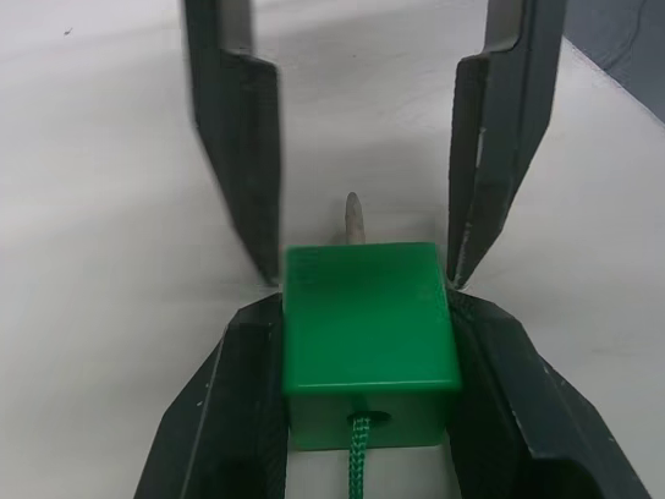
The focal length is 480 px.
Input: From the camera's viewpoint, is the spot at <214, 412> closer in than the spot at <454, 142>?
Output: Yes
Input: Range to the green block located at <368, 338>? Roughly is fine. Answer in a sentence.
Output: As far as I can tell, the green block located at <368, 338> is 75 millimetres from the camera.
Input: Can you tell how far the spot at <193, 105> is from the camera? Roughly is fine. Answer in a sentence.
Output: In camera coordinates, the spot at <193, 105> has a depth of 91 millimetres.
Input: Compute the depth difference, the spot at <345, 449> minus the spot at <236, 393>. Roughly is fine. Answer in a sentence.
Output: The spot at <345, 449> is farther from the camera than the spot at <236, 393> by 24 millimetres.
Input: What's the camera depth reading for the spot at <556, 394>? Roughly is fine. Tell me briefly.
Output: The spot at <556, 394> sits 63 millimetres from the camera.
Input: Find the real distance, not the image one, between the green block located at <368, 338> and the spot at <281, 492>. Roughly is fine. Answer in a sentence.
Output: The green block located at <368, 338> and the spot at <281, 492> sit about 26 millimetres from each other.
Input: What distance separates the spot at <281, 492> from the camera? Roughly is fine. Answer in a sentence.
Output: The camera sees the spot at <281, 492> at a depth of 70 millimetres.
